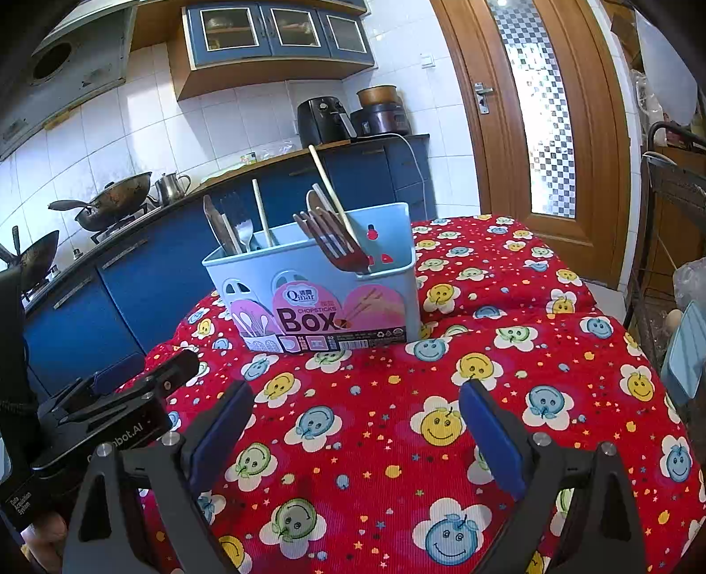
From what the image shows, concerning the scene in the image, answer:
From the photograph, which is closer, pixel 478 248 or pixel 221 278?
pixel 221 278

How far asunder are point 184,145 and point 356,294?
127.2 centimetres

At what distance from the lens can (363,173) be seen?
3.608 ft

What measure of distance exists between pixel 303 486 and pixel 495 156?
152.6 centimetres

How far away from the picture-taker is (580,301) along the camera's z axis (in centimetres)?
21.7

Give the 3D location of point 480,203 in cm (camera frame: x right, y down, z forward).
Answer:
(71.0, -48.1, 136.6)

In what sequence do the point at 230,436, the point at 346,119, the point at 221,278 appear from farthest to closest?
the point at 346,119
the point at 221,278
the point at 230,436

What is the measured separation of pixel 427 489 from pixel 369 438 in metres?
0.052

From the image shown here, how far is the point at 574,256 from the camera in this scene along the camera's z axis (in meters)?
1.082

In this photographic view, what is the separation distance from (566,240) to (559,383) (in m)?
1.382

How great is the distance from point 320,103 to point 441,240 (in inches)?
43.28

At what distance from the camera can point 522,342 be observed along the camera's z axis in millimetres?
185

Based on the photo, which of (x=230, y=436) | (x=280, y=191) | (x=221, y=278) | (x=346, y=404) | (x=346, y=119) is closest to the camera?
(x=230, y=436)

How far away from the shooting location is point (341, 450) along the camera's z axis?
0.150 metres

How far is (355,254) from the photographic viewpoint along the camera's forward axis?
7.12 inches

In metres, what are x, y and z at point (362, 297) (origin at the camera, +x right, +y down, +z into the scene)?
(0.008, 0.009, 0.215)

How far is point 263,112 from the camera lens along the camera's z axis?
1.190 meters

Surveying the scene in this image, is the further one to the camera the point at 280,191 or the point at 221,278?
the point at 280,191

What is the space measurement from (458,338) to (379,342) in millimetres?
69

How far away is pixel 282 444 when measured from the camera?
0.535 feet

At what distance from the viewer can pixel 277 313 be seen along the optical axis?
0.234 meters

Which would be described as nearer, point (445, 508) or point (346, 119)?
point (445, 508)

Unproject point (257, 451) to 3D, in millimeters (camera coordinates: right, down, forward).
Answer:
(-68, 115, 159)
